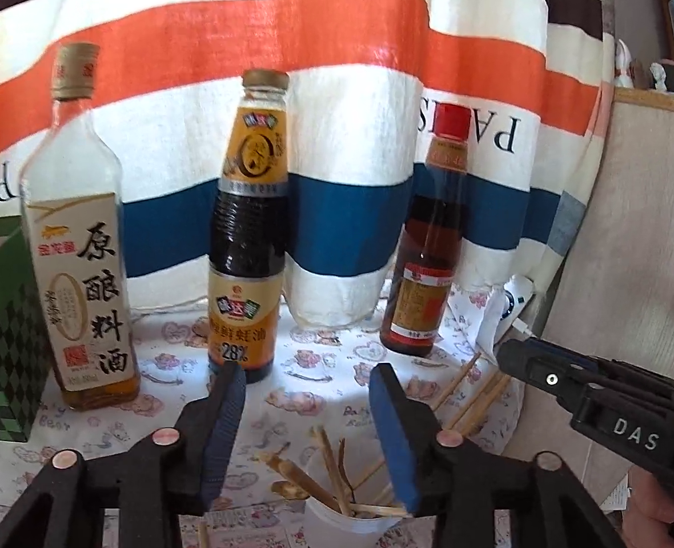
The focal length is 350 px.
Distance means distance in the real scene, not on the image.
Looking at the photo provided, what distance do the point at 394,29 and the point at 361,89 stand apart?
1.90 inches

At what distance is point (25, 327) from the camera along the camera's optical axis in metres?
0.18

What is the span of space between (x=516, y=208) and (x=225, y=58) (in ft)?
0.95

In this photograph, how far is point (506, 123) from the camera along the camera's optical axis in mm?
274

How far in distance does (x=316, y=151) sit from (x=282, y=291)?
0.11 meters

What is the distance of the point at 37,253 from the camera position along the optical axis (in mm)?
149

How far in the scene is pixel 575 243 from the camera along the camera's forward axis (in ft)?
1.10

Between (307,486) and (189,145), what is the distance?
235mm

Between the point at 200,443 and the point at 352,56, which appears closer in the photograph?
the point at 200,443

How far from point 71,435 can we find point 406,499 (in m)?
0.25

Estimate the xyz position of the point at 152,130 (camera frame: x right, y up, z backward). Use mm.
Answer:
(-126, 101, -204)

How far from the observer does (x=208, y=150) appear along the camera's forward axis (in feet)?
0.76

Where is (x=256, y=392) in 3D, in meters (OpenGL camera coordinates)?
(-0.065, -0.097, -0.270)

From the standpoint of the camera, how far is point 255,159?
0.713 feet

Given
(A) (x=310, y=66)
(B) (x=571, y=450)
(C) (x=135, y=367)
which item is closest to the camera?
(A) (x=310, y=66)

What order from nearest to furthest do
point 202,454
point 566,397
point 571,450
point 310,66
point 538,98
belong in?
1. point 202,454
2. point 566,397
3. point 310,66
4. point 538,98
5. point 571,450

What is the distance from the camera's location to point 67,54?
12.5 centimetres

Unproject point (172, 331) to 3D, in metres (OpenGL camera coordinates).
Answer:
(-0.159, -0.056, -0.310)

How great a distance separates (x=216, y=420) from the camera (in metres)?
0.08

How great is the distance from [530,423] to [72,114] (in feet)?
1.81

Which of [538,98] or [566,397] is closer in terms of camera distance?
[566,397]

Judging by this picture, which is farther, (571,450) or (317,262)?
(571,450)

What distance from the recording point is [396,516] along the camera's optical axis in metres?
0.22
